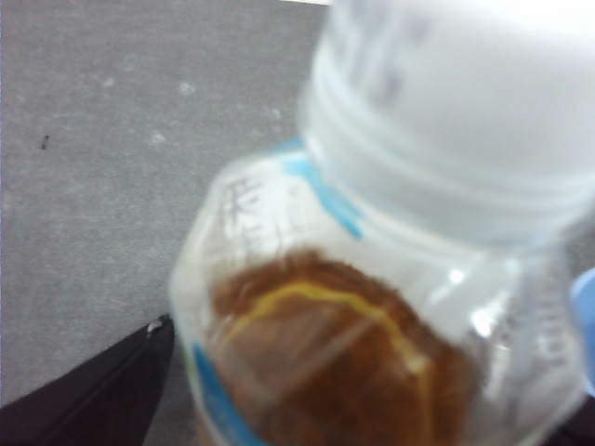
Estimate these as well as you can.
Which of the surface at <58, 419> and the surface at <213, 309> is at the front, depth-wise? The surface at <58, 419>
camera distance: the surface at <381, 381> less than the surface at <352, 175>? Return a boolean. True
Tell me if the surface at <547, 247> is beyond 6.3 inches from the camera. Return a boolean. True
